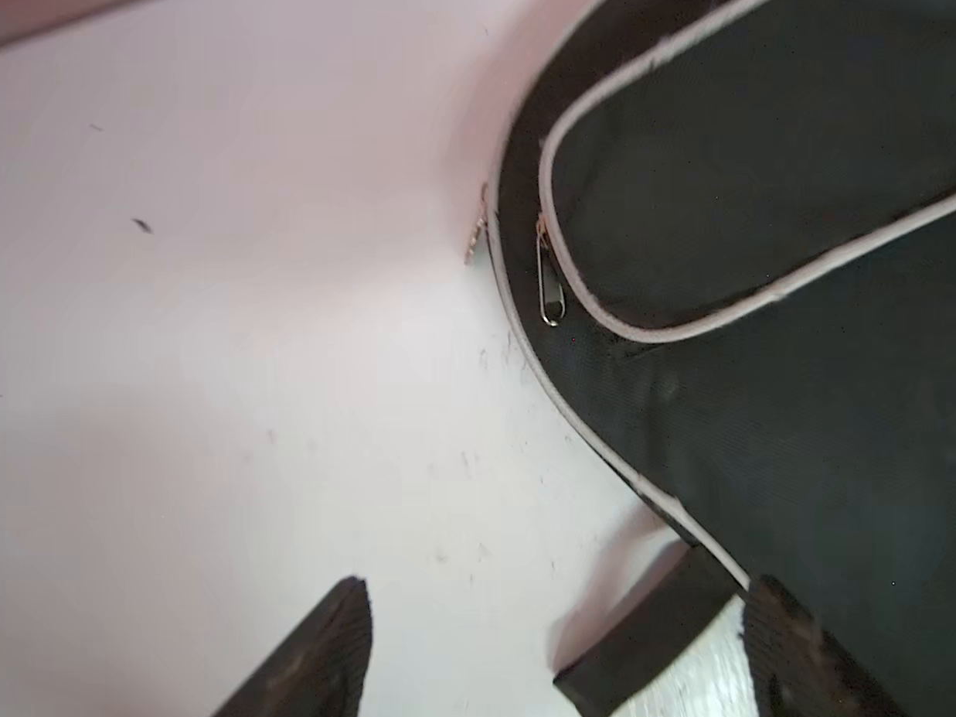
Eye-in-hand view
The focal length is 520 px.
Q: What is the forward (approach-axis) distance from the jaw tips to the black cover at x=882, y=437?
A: Something like 2.9 inches.
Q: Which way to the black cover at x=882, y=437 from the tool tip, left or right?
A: right
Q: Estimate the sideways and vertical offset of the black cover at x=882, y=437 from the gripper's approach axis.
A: Shift 4.3 inches right and 0.9 inches down.
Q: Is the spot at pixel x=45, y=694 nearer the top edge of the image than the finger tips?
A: No.
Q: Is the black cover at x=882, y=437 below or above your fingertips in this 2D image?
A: The black cover at x=882, y=437 appears above the fingertips in the 2D image.
